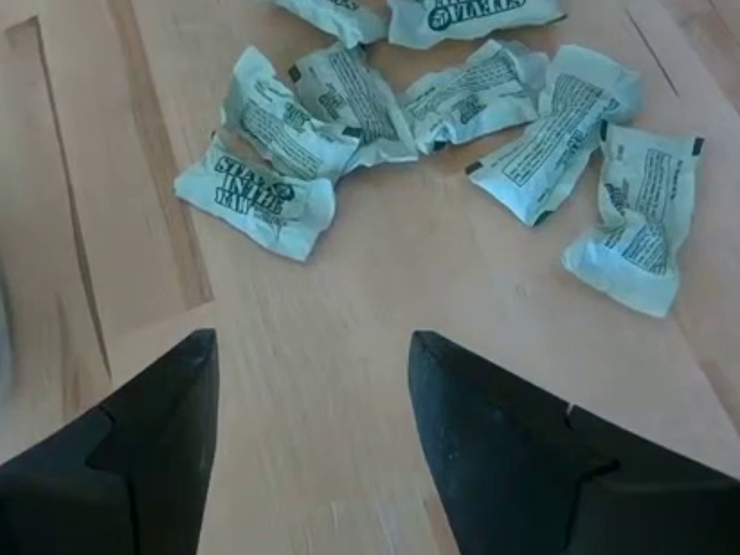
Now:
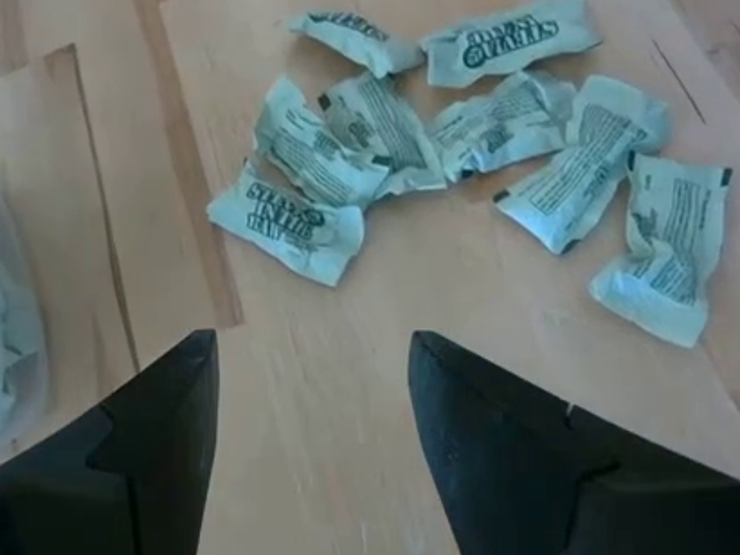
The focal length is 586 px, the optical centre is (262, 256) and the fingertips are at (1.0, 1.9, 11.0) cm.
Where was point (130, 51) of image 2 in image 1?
[95, 23]
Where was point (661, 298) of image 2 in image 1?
[633, 268]
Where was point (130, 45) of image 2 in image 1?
[95, 17]
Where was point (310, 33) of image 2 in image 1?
[279, 2]
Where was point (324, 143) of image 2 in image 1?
[294, 114]
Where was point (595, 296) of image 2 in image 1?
[567, 267]
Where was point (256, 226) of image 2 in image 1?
[224, 200]
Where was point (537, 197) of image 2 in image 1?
[510, 168]
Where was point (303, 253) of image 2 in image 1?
[272, 228]
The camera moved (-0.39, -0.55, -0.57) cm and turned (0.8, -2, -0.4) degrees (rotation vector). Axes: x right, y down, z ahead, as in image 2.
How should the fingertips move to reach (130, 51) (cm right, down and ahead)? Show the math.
Match in image 1: (95, 23)
Lens distortion: small
Corrected for the turn = (95, 23) rotated by (-0.8, 2, 0.4) degrees = (119, 33)
Shift in y = 33 − 51 = -18 px
Pixels from centre = 33 − 256 = -223 px
Depth = (focal length × move down − pixels from centre × move ahead) ÷ shift = (586 × (-0.55) − (-223) × (-0.57)) ÷ (-18) = (-322.3 − 127.11) ÷ (-18) = -449.41 ÷ (-18) = 25.0 cm
Right of the camera = (x − centre x) × depth ÷ focal length = (130 − 262) × 25.0 ÷ 586 = -5.6 cm
Down from the camera = (y − centre y) × depth ÷ focal length = (51 − 256) × 25.0 ÷ 586 = -8.7 cm
From the fingertips = (right, down, depth) − fingertips = (-5.6, -8.7, 25.0) − (1.0, 1.9, 11.0) = (-6.6, -10.6, 14.0) cm
Is that point where the fingertips would close? no
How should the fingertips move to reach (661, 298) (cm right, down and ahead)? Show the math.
Match in image 1: (633, 268)
Lens distortion: small
Corrected for the turn = (633, 268) rotated by (-0.8, 2, 0.4) degrees = (662, 279)
Shift in y = 279 − 298 = -19 px
Pixels from centre = 279 − 256 = 23 px
Depth = (focal length × move down − pixels from centre × move ahead) ÷ shift = (586 × (-0.55) − 23 × (-0.57)) ÷ (-19) = (-322.3 − (-13.11)) ÷ (-19) = -309.19 ÷ (-19) = 16.3 cm
Right of the camera = (x − centre x) × depth ÷ focal length = (661 − 262) × 16.3 ÷ 586 = 11.1 cm
Down from the camera = (y − centre y) × depth ÷ focal length = (298 − 256) × 16.3 ÷ 586 = 1.2 cm
From the fingertips = (right, down, depth) − fingertips = (11.1, 1.2, 16.3) − (1.0, 1.9, 11.0) = (10.1, -0.7, 5.3) cm
Is that point where the fingertips would close? no
